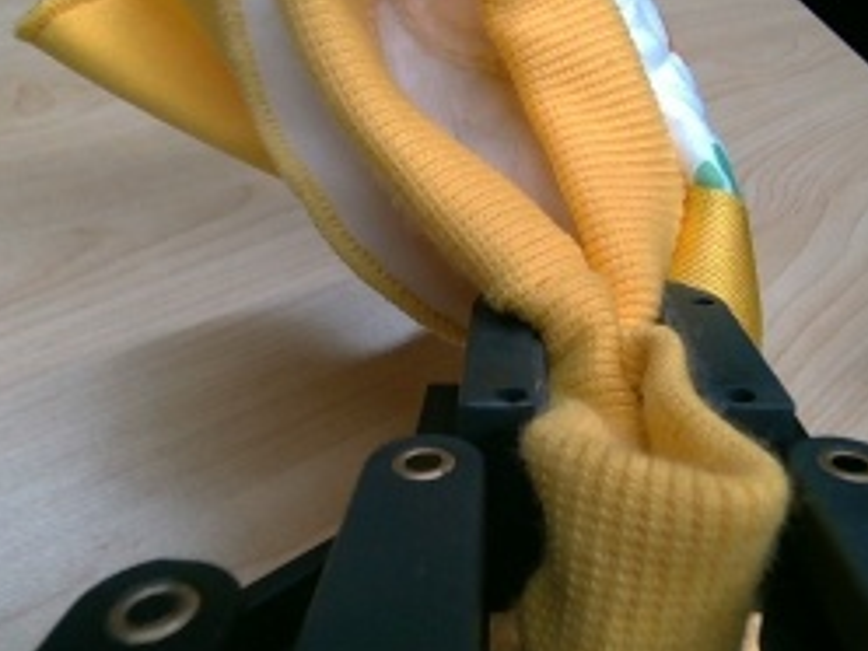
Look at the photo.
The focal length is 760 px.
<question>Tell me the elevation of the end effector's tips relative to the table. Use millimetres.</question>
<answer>113</answer>
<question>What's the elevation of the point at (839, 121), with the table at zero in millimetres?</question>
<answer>0</answer>
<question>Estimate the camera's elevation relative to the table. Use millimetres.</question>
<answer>200</answer>
